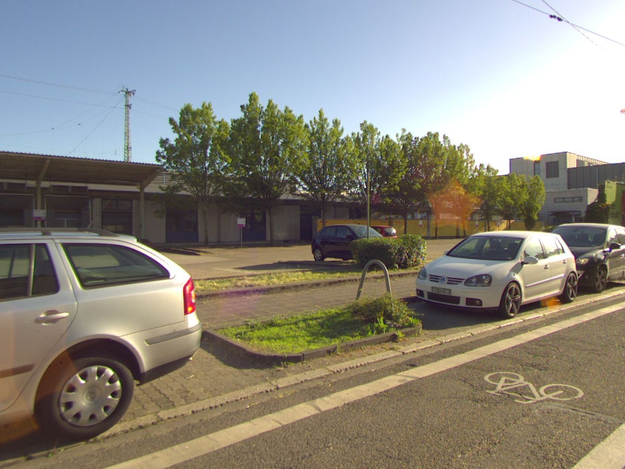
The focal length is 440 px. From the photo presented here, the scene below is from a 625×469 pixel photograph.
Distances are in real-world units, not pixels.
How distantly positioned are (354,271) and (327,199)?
29160 mm

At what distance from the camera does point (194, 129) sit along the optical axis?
27.9 m

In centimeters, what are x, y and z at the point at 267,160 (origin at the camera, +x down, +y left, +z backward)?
(-487, 307, -2985)

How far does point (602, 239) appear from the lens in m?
11.0

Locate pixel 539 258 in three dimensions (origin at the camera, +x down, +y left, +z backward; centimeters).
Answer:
(42, -409, -787)

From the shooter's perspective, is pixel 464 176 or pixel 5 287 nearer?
pixel 5 287

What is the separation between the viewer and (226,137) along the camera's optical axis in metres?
27.2

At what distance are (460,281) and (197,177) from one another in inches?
861

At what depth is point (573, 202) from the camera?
209ft

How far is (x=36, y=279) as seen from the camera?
301cm

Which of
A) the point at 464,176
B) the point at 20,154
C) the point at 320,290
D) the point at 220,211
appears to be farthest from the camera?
the point at 464,176

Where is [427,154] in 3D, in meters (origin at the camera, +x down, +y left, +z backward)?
(-7.27, -10.78, -40.85)

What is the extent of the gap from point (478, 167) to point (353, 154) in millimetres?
23616

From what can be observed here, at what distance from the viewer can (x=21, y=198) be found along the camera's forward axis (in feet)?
82.1

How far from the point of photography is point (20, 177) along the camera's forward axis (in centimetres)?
2604

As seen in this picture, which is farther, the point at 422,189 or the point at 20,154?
the point at 422,189

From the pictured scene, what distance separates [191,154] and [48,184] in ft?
33.9

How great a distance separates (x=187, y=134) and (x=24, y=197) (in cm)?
986

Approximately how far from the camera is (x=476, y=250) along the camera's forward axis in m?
9.47

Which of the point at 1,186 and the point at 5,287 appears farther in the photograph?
the point at 1,186

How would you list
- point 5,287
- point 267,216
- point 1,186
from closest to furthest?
point 5,287
point 1,186
point 267,216

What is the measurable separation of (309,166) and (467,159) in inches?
728

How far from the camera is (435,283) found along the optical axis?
787 cm
